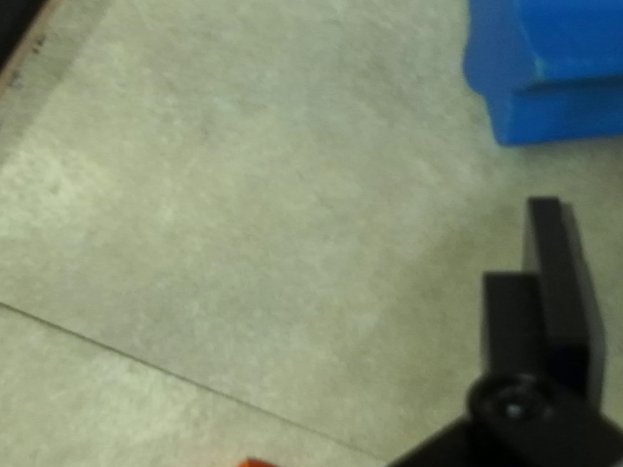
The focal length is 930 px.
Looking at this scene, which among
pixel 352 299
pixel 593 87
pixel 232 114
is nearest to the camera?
pixel 593 87

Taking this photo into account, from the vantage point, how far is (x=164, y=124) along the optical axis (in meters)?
0.20

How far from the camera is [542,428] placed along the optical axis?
10.0cm

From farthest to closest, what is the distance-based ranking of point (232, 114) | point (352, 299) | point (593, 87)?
point (352, 299) > point (232, 114) > point (593, 87)

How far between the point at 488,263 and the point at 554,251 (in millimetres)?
109

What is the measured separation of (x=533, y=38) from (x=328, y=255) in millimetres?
76

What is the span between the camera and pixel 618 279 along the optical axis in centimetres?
24.5

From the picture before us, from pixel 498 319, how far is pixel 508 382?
20mm

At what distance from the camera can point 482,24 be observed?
190 millimetres

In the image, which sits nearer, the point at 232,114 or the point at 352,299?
the point at 232,114

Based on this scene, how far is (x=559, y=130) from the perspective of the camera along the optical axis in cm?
18.7

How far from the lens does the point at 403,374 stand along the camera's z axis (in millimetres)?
244

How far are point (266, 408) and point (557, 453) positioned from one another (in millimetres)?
149

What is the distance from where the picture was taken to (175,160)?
0.20 metres

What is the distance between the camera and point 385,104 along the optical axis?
0.21 meters

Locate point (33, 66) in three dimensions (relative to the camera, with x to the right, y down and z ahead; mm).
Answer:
(-53, -33, 189)

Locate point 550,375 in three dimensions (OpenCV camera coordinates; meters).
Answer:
(0.029, 0.017, 0.109)

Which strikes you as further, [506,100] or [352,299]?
[352,299]

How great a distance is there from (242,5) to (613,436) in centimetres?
12.5

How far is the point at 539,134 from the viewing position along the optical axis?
0.19 meters

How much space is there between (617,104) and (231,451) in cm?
13.0

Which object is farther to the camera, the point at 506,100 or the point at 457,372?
the point at 457,372

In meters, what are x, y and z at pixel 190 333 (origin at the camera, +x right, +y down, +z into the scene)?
(-0.027, 0.023, 0.224)
